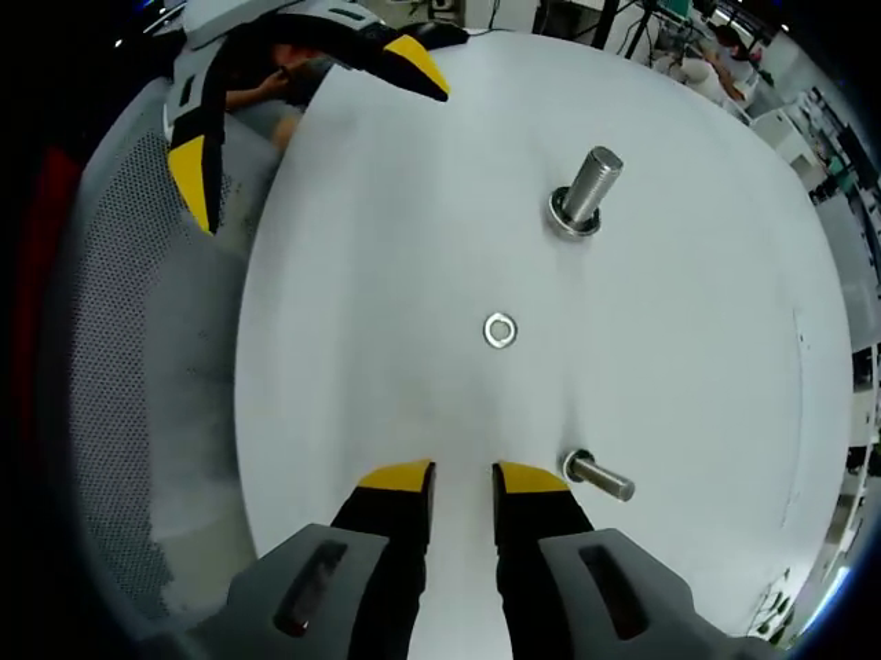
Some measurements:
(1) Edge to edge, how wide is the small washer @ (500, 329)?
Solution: about 19 millimetres
